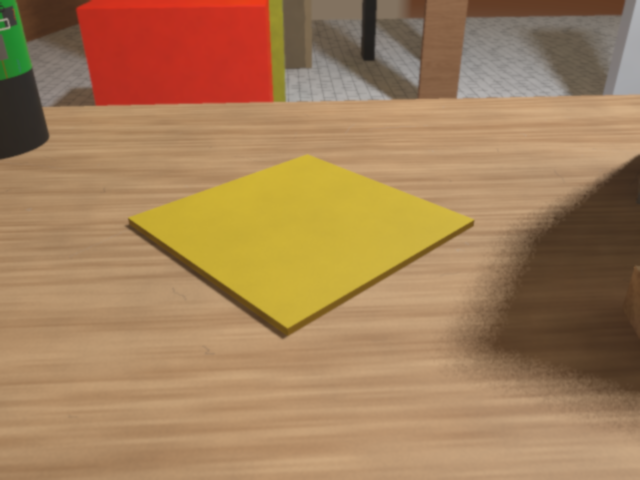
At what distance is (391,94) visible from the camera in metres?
2.68

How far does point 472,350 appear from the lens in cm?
17.2

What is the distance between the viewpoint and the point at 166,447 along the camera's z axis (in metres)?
0.14

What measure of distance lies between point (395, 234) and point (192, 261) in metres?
0.08

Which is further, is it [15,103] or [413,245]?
[15,103]

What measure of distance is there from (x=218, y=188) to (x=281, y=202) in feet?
0.11

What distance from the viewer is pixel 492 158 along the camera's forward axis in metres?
0.30

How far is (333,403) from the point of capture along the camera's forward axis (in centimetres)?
15.4

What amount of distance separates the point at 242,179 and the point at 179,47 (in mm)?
1773

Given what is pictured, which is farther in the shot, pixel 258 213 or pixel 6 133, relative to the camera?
pixel 6 133

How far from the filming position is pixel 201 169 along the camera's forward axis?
11.48 inches

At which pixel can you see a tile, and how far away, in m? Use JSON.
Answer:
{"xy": [299, 237], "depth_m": 0.225}

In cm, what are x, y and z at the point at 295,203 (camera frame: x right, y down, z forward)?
(-1.1, -1.6, 25.0)

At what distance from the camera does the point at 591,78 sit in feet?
9.55

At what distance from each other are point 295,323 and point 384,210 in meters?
0.08

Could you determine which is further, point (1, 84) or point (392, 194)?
point (1, 84)

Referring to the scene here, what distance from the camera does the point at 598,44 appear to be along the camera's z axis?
362.4 centimetres

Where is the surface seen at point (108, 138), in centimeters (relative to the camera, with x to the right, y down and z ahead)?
(-12.2, -5.8, 33.2)
